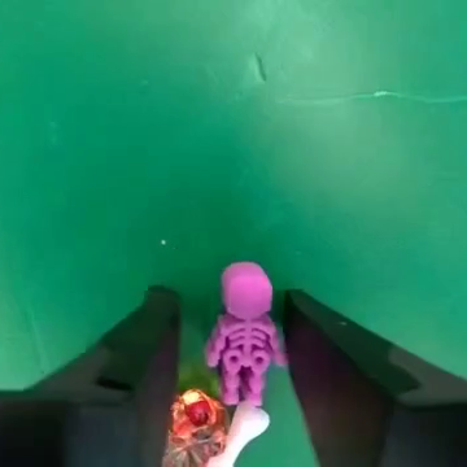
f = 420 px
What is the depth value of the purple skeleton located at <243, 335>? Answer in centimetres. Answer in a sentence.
It's about 9.4 cm away.
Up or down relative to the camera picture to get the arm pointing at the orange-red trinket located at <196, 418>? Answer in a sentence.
Shift down, then it points at the orange-red trinket located at <196, 418>.
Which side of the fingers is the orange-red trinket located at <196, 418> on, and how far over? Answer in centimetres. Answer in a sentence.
It's 1.0 cm to the left.
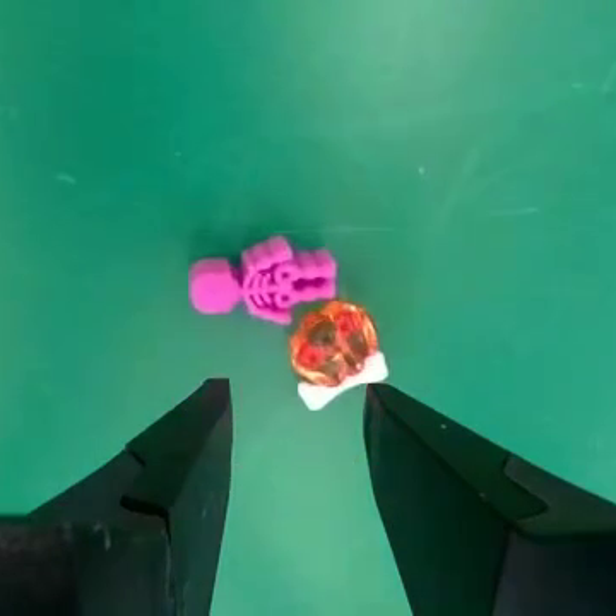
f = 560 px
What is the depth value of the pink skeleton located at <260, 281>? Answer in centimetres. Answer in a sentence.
It's about 12.4 cm away.
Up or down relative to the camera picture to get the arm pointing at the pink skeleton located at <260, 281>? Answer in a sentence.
Shift up, then it points at the pink skeleton located at <260, 281>.
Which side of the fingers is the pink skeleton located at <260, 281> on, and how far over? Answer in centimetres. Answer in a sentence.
It's 0.8 cm to the left.
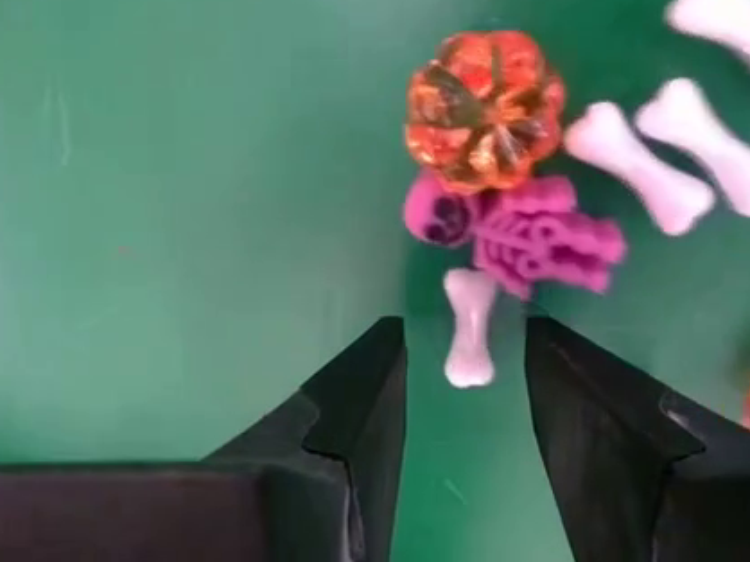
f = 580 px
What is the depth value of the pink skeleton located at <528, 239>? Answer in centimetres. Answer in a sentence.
It's about 9.6 cm away.
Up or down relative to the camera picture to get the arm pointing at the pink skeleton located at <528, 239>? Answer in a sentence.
Shift up, then it points at the pink skeleton located at <528, 239>.
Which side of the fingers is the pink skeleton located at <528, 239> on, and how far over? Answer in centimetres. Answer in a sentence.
It's 0.9 cm to the right.
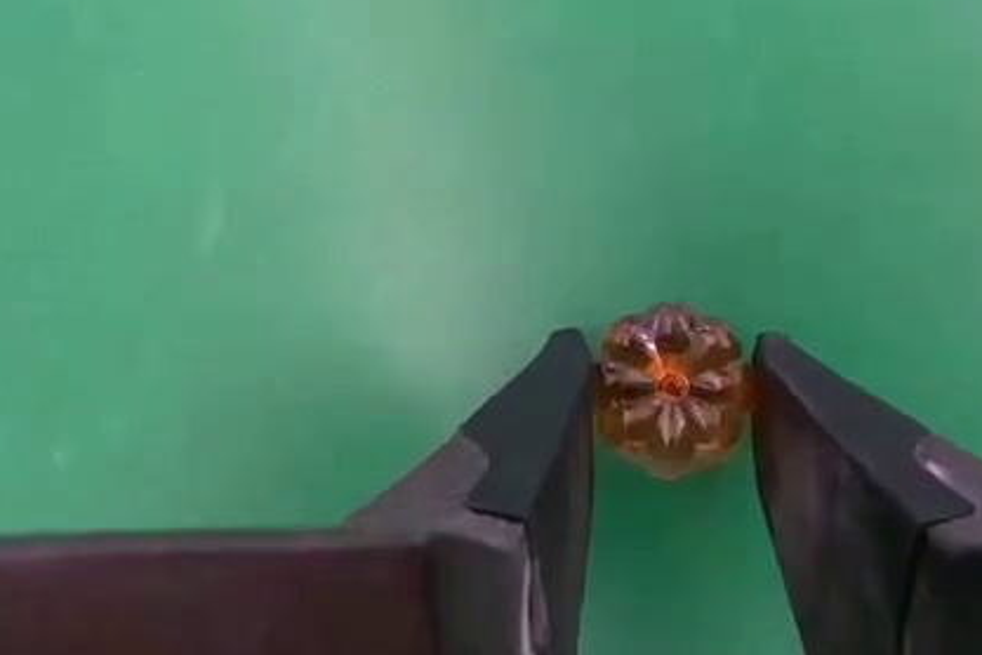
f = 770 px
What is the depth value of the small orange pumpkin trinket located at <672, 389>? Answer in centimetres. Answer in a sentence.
It's about 10.0 cm away.
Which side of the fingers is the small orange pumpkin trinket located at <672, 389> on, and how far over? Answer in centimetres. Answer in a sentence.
It's 0.1 cm to the left.
